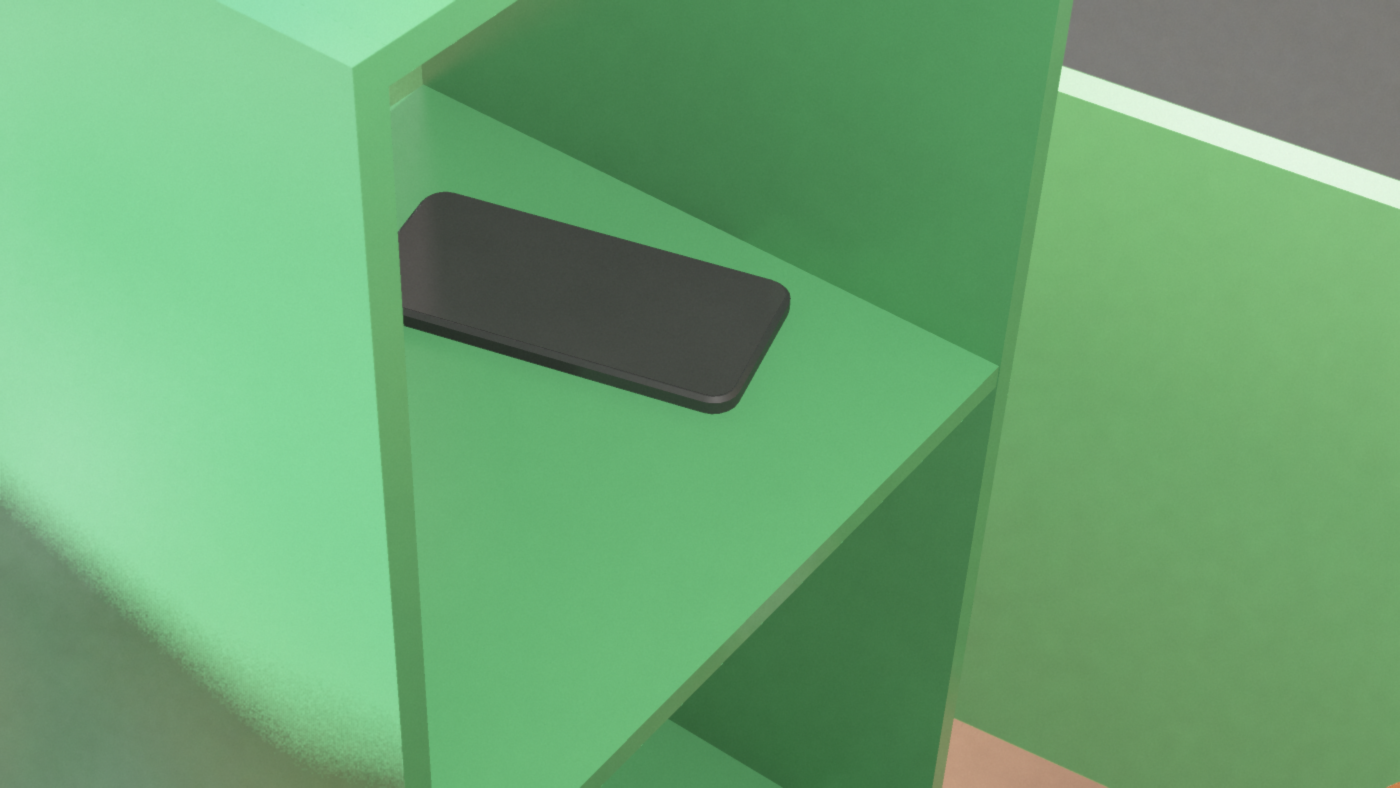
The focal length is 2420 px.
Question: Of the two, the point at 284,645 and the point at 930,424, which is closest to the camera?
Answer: The point at 284,645

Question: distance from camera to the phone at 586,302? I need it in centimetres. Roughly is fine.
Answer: About 84 centimeters

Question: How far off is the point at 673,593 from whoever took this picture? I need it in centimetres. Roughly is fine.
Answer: About 75 centimeters

